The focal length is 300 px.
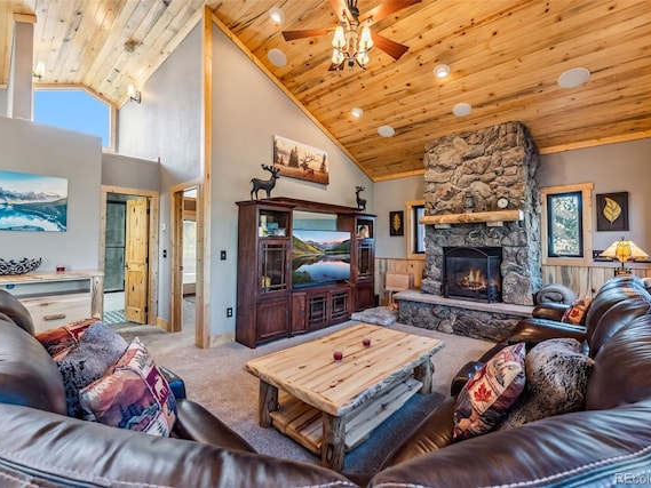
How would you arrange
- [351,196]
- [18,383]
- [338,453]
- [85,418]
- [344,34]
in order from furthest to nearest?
1. [351,196]
2. [344,34]
3. [338,453]
4. [85,418]
5. [18,383]

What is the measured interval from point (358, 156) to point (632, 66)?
3798 mm

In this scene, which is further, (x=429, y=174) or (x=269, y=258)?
(x=429, y=174)

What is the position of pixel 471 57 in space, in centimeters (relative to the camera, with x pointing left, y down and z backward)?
(-173, -221, -360)

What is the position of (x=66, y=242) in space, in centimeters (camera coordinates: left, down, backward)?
(317, -1, -368)

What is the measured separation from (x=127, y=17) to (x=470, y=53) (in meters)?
4.34

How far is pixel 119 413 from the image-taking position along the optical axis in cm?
105

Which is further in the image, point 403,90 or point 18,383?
point 403,90

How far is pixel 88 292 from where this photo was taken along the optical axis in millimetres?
3507

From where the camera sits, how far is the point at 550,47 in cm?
329

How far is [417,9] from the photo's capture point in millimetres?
3266

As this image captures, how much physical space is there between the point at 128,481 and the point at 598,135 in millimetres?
5862

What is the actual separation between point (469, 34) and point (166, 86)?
4.27 m

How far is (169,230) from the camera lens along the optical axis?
4.58 metres

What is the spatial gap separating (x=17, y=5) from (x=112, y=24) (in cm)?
94

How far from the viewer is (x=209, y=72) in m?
3.86

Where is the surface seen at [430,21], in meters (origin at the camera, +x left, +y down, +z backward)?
(-1.16, -2.46, -3.35)

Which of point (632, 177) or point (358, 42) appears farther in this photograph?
point (632, 177)

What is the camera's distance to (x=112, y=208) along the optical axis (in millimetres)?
8103

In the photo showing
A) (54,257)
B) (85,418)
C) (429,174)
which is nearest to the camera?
(85,418)

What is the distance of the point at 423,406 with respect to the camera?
8.05 ft

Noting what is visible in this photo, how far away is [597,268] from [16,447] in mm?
5696

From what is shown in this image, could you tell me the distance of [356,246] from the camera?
5287 millimetres
